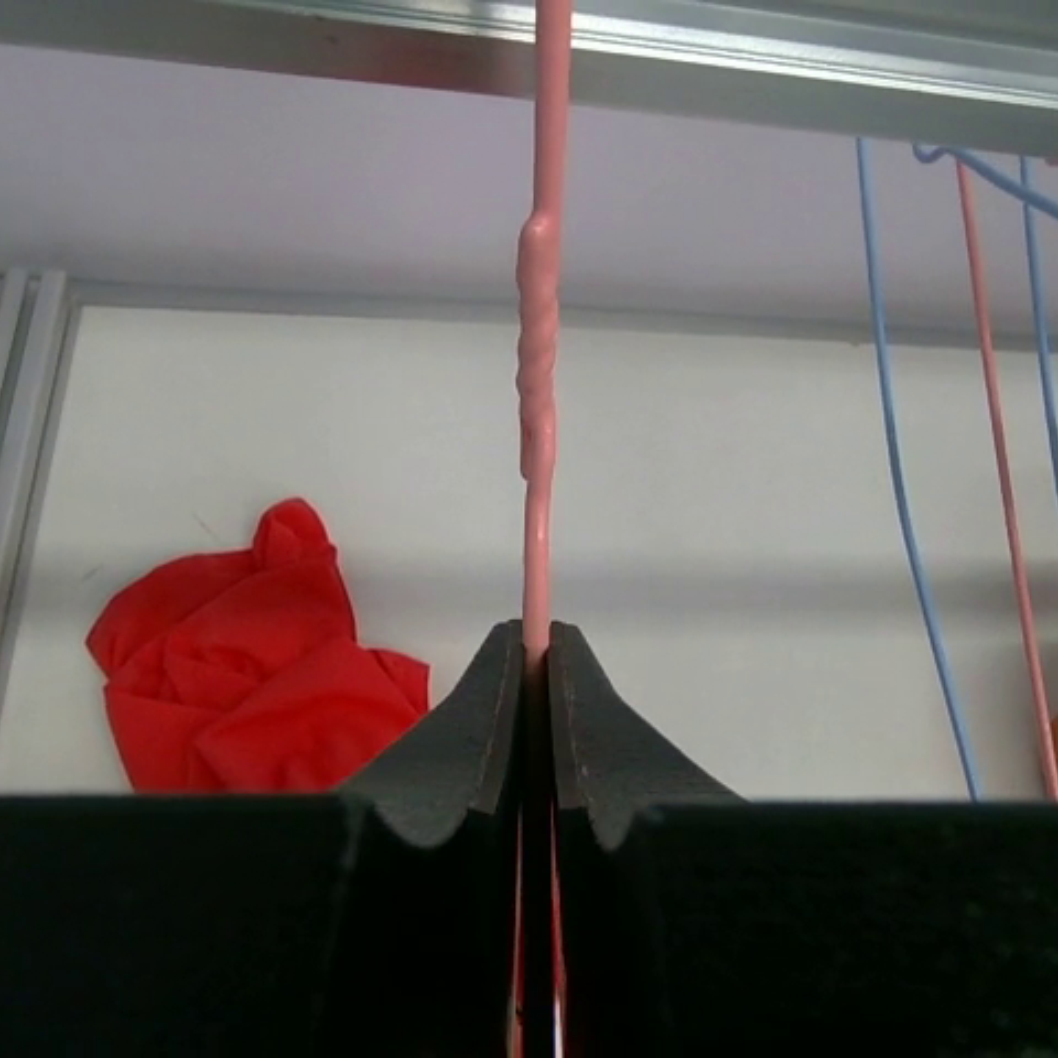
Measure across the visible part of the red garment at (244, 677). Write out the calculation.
Real size ~ 15.1 cm
Edge pixels: (118, 744), (354, 619)
Size in pixels = sqrt((354 - 118)**2 + (744 - 619)**2) = 267 px
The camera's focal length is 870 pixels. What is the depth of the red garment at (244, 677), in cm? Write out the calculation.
Distance = focal length * real size / size in pixels = 870 * 15.1 / 267 = 49.2 cm
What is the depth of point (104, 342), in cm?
62.1
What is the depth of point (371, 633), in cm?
57.0
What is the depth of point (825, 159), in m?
0.597
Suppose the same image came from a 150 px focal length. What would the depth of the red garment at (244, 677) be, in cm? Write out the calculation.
Distance = focal length * real size / size in pixels = 150 * 15.1 / 267 = 8.5 cm
